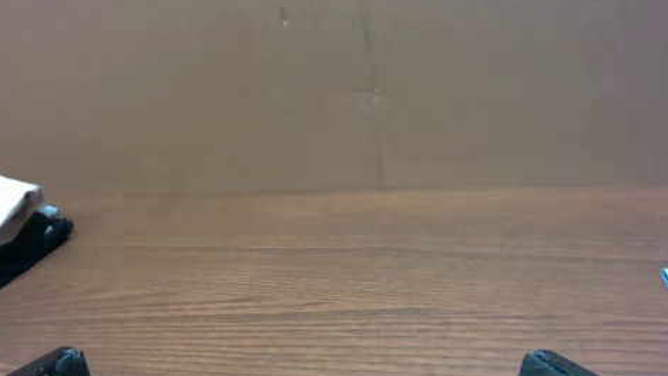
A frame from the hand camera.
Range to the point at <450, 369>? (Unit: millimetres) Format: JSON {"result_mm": 336}
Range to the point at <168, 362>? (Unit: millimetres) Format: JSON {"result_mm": 376}
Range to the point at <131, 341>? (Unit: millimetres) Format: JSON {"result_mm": 407}
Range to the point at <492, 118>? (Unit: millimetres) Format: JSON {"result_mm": 575}
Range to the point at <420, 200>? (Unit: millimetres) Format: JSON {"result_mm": 603}
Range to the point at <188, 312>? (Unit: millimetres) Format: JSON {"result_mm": 437}
